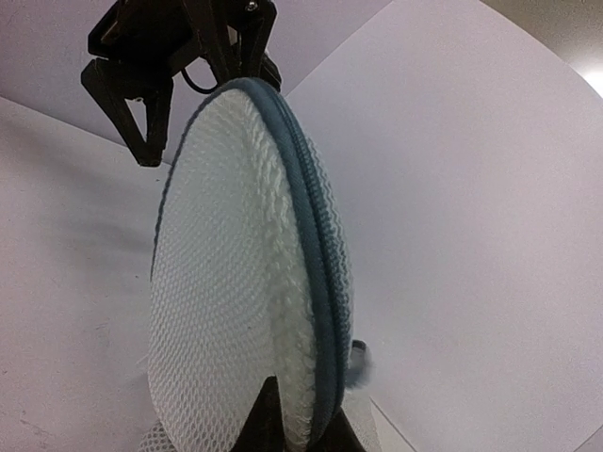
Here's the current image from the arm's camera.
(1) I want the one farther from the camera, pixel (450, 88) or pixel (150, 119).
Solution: pixel (450, 88)
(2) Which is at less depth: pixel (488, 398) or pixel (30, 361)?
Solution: pixel (30, 361)
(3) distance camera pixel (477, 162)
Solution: 631 millimeters
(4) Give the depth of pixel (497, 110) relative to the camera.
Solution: 621 millimeters
